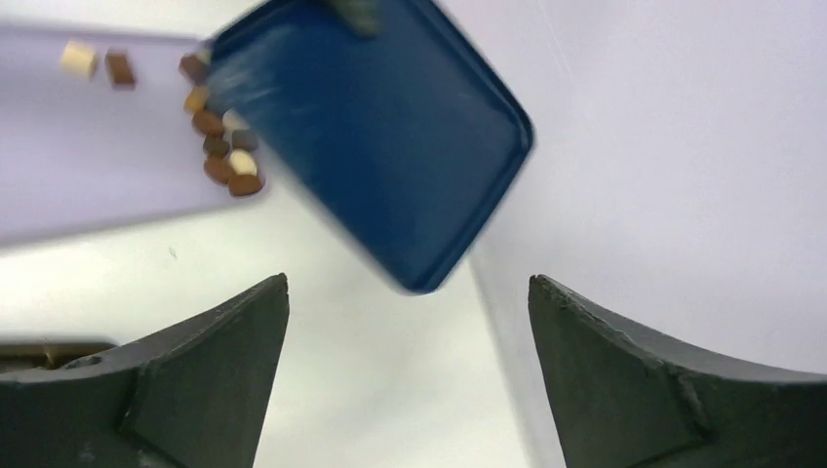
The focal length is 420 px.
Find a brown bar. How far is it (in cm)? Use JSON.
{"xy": [122, 77], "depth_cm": 44.2}
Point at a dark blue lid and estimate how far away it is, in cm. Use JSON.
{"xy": [391, 119], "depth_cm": 27.3}
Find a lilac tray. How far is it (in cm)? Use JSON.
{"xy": [101, 160], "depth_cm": 40.7}
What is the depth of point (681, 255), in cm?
43.5
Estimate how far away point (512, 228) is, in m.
0.601
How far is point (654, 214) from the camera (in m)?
0.452
